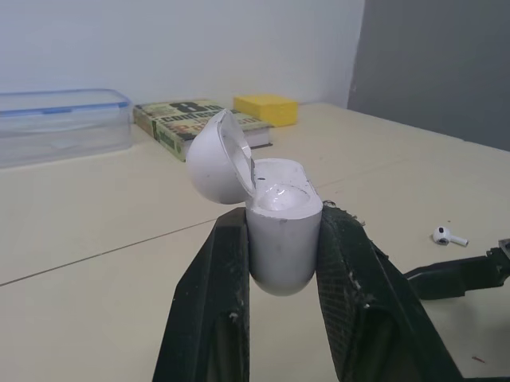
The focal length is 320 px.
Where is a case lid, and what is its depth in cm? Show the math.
Location: (220, 165)
Edges: (204, 126), (237, 202)
Size in the image = √((237 - 204)² + (202 - 126)²) = 83 px
True size ≈ 2.1 cm
Distance = focal length · true size / size in the image = 320 · 2.1 / 83 = 8.1 cm
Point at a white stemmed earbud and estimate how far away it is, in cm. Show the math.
Location: (441, 236)
Edges: (433, 231), (461, 245)
Size in the image = √((461 - 433)² + (245 - 231)²) = 31 px
True size ≈ 3.0 cm
Distance = focal length · true size / size in the image = 320 · 3.0 / 31 = 31.0 cm
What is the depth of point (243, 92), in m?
0.735
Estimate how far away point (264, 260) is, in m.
0.081
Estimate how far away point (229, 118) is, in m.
0.088
